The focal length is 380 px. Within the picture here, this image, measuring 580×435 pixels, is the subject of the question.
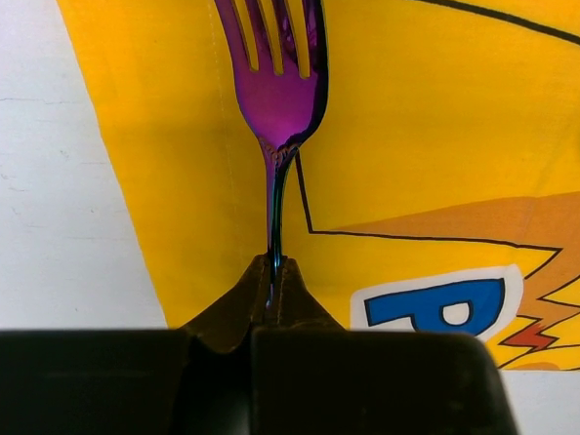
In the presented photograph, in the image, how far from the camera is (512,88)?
0.385 ft

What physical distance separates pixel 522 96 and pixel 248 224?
106mm

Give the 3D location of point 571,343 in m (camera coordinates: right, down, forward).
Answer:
(0.153, 0.069, 0.205)

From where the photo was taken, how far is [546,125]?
0.409 feet

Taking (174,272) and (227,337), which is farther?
(174,272)

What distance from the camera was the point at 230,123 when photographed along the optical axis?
0.13m

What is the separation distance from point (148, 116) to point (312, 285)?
10.1 cm

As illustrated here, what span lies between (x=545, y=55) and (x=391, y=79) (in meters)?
0.04

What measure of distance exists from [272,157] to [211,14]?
0.04 metres

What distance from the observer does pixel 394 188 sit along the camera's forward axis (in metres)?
0.14

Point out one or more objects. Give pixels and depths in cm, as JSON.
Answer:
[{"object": "iridescent purple fork", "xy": [275, 93], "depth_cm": 11.4}]

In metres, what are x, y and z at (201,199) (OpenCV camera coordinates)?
(-0.035, -0.007, 0.150)

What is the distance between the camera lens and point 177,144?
0.14 meters

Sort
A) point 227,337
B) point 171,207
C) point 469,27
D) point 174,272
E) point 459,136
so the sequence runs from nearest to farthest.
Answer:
point 227,337, point 469,27, point 459,136, point 171,207, point 174,272

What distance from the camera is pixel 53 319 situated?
211mm

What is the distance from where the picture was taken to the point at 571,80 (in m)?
0.12

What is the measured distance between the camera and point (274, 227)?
0.14m

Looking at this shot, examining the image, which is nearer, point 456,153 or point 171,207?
point 456,153
